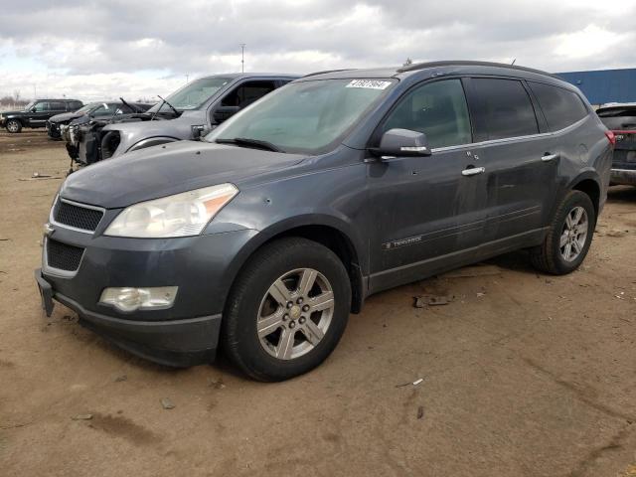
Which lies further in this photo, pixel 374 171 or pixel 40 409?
pixel 374 171

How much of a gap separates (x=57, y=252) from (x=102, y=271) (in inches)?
20.4

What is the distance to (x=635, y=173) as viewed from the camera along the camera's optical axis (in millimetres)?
8031

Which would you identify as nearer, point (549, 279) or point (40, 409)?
point (40, 409)

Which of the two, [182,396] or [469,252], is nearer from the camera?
[182,396]

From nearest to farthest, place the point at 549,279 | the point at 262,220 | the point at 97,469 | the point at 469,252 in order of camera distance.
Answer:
the point at 97,469 < the point at 262,220 < the point at 469,252 < the point at 549,279

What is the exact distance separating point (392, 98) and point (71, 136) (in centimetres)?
671

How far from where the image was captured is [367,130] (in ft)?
11.0

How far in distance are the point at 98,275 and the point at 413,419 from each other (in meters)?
1.73

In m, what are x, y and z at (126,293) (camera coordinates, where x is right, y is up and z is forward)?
(-0.94, -0.27, 2.66)

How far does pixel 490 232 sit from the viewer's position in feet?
13.6

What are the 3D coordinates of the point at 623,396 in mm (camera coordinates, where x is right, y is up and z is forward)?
(1681, -867, 2982)

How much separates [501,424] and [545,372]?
0.71 meters

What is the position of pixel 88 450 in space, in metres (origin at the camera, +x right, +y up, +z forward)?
(-1.05, -0.97, 2.49)

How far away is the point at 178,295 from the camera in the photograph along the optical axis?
2.65 m

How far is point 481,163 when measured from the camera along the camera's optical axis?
12.9ft

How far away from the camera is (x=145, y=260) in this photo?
103 inches

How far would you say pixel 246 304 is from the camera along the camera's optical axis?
2781 millimetres

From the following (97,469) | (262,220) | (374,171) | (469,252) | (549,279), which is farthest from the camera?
(549,279)

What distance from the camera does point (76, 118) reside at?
70.2ft

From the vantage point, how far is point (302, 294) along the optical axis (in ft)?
9.97

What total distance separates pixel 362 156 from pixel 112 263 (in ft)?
5.12

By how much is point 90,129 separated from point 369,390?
6563 mm
